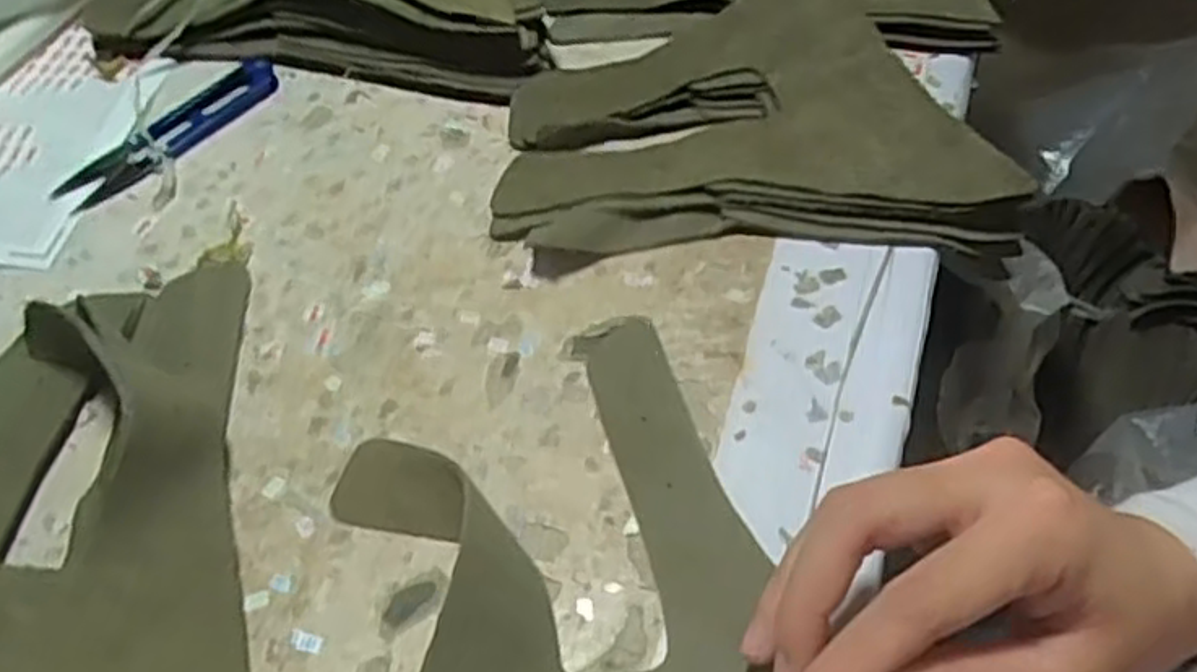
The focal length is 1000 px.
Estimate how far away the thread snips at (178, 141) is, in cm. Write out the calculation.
Edges: (54, 199), (267, 60)
Actual size: about 11.2 cm
Size in pixels = sqrt((267 - 54)^2 + (199 - 60)^2) = 254 px
Distance = focal length * actual size / size in pixels = 1000 * 11.2 / 254 = 44.1 cm
